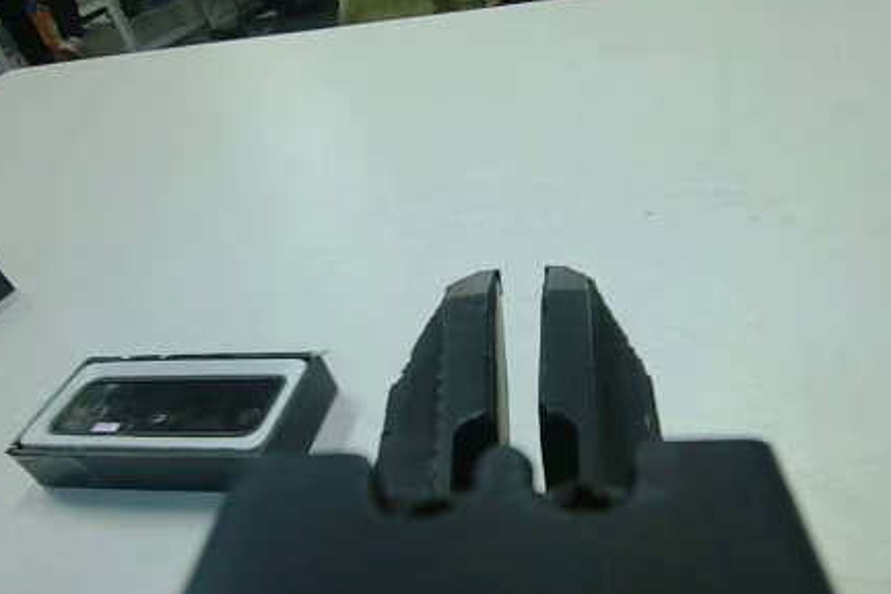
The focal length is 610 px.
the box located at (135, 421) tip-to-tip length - 10.8 centimeters
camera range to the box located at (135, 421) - 21.9 centimeters
